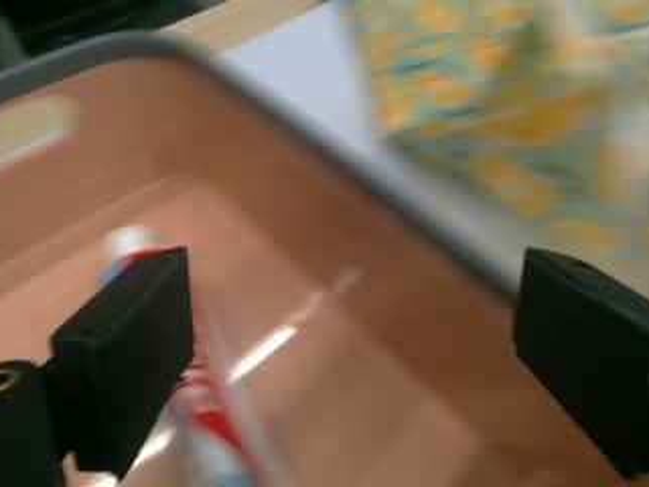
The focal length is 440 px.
Q: which of the spot at pixel (80, 246) and the bin seen at (284, 165) does the camera see from farther away
[A] the bin seen at (284, 165) [B] the spot at pixel (80, 246)
A: [B]
Q: The tube seen at (197, 404) is how far from the camera?
[A] 46 mm [B] 89 mm [C] 174 mm [D] 24 mm
A: [C]
Q: What's the distance from my viewpoint to the spot at pixel (203, 128)?
[A] 336 mm [B] 485 mm [C] 700 mm [D] 233 mm
A: [D]
Q: distance from camera to the spot at pixel (53, 244)?
[A] 234 mm [B] 956 mm [C] 374 mm [D] 598 mm
A: [A]
Q: between the spot at pixel (207, 155) and the spot at pixel (5, 187) which is further from camera
[A] the spot at pixel (207, 155) [B] the spot at pixel (5, 187)
A: [A]
